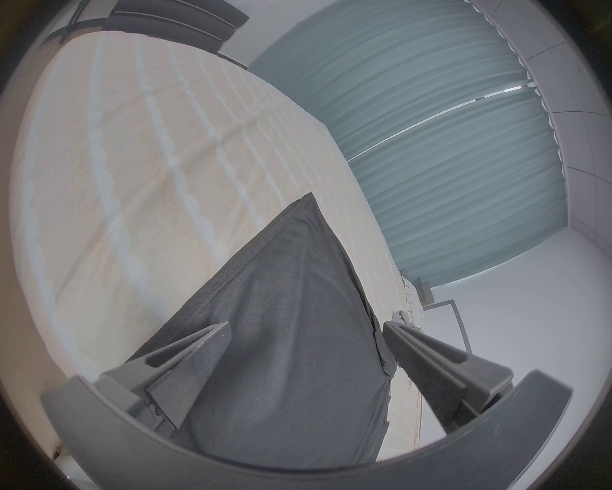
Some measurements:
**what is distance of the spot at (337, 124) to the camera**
~53.2 in.

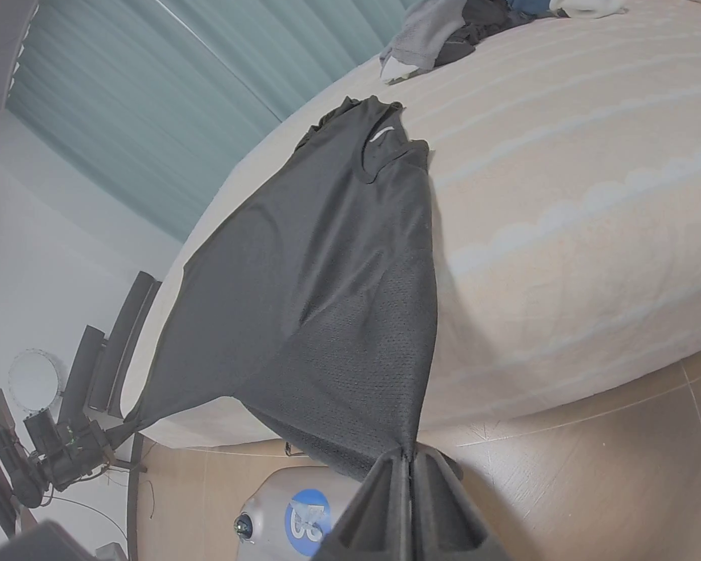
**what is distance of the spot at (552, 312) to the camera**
~4.5 in.

